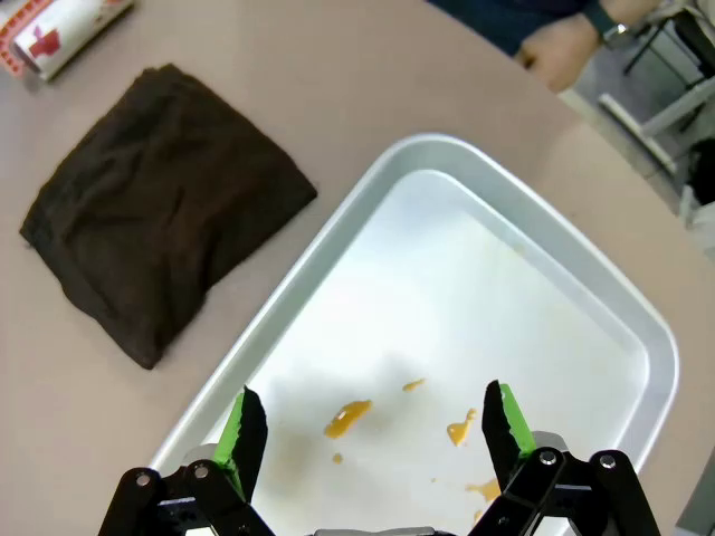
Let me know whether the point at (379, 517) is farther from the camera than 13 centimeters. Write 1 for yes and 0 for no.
1
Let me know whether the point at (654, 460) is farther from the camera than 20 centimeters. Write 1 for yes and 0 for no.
1
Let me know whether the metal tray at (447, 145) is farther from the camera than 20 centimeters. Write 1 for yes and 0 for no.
1
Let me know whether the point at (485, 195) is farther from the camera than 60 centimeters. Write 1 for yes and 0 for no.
0
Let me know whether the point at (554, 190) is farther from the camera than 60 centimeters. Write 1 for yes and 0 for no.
0
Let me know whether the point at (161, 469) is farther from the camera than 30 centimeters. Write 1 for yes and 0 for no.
0
